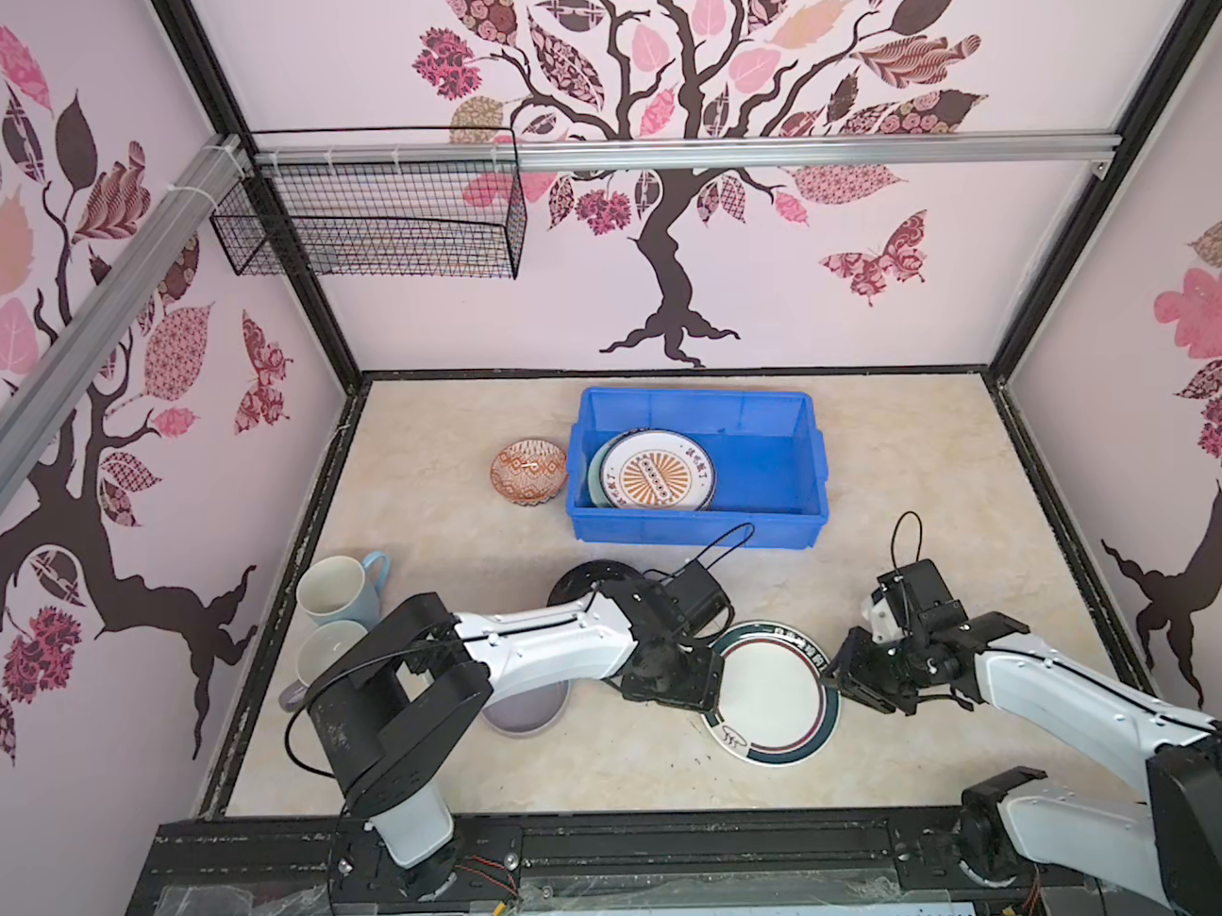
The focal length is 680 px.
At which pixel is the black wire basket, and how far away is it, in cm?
(288, 219), 99.4 cm
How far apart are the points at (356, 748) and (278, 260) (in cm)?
83.8
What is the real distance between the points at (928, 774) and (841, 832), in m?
0.13
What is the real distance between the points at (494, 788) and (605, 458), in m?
0.47
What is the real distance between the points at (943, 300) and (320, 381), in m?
1.09
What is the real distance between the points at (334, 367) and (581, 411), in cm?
48.4
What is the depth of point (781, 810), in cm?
79.7
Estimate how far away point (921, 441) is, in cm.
114.0
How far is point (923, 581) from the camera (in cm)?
72.3
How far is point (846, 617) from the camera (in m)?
0.94
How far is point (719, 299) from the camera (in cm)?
118.0
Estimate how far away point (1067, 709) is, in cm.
53.7
